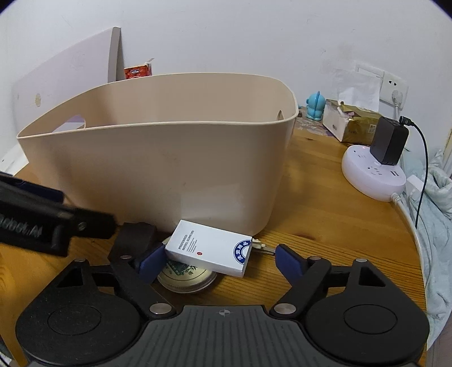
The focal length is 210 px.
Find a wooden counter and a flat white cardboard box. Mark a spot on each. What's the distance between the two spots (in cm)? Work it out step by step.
Wooden counter: at (325, 225), depth ≈ 21.1 cm
Flat white cardboard box: at (207, 249), depth ≈ 14.4 cm
Gap in the image plane ≈ 12.1 cm
Depth gap = 21.1 - 14.4 = 6.7 cm
Straight-line distance = √(gap in the image plane² + depth gap²) = √(12.1² + 6.7²) = 13.8 cm
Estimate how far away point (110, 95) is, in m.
0.285
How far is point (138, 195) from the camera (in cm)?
15.3
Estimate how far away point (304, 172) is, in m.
0.285
